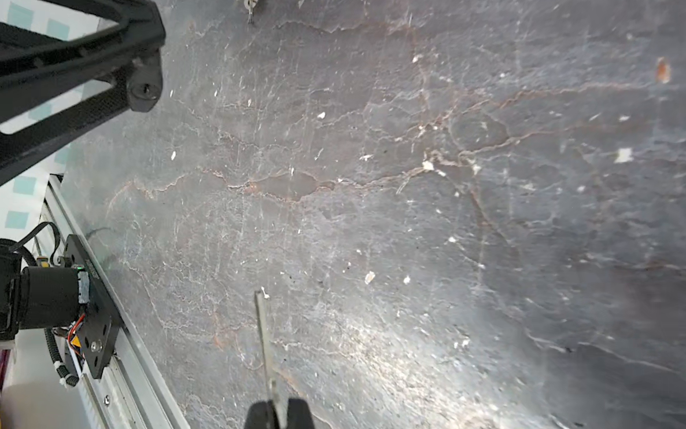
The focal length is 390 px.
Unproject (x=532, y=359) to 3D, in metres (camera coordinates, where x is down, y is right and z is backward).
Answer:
(0.046, 0.063, -0.146)

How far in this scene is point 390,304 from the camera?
0.181 meters

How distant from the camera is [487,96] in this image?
0.165 m

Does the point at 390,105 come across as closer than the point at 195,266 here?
Yes

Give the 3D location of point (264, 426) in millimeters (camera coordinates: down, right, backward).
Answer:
(42, -17, -81)

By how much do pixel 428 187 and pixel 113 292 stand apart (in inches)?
13.76

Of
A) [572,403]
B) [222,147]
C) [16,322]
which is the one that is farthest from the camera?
[16,322]

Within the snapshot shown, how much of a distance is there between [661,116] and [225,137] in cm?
23.2

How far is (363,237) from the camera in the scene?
19.3cm

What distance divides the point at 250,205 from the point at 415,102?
121mm

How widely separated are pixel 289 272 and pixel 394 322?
0.229 feet

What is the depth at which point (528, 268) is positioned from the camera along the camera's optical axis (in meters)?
0.150

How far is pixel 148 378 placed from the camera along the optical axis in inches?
12.13

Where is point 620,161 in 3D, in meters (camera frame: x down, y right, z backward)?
(-0.016, 0.086, -0.138)

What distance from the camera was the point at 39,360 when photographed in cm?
50.9

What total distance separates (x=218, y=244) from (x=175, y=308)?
72mm

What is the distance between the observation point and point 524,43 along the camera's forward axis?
0.160 m

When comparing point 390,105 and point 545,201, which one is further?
point 390,105

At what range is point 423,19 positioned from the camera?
0.187m

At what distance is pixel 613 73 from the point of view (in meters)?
0.142

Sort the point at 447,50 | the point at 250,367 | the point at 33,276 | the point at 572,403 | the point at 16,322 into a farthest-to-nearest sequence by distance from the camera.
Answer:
the point at 33,276 → the point at 16,322 → the point at 250,367 → the point at 447,50 → the point at 572,403

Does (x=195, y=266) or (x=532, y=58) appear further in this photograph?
(x=195, y=266)

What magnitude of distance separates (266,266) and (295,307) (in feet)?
0.110
